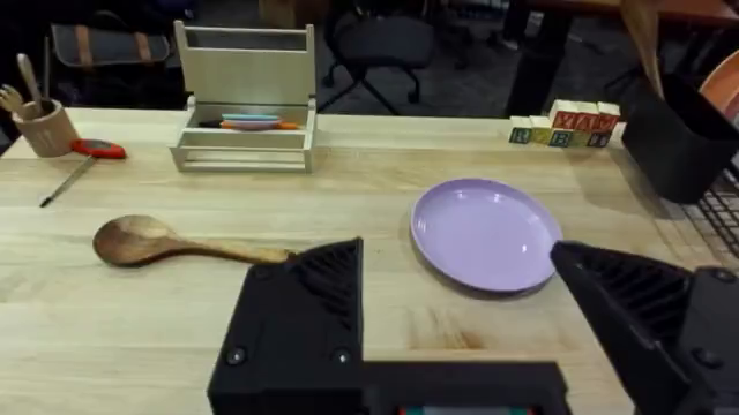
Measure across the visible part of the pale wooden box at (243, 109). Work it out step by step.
True size ~ 19.6 cm
Edges: (241, 170), (246, 29)
Size in pixels = sqrt((246 - 241)**2 + (170 - 29)**2) = 141 px
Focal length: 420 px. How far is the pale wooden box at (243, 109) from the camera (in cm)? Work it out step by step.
Depth = focal length * true size / size in pixels = 420 * 19.6 / 141 = 58.4 cm
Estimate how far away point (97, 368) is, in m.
0.391
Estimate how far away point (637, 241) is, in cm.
51.9
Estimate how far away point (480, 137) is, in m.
0.662
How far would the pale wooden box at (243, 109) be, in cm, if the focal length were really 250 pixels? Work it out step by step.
Depth = focal length * true size / size in pixels = 250 * 19.6 / 141 = 34.8 cm
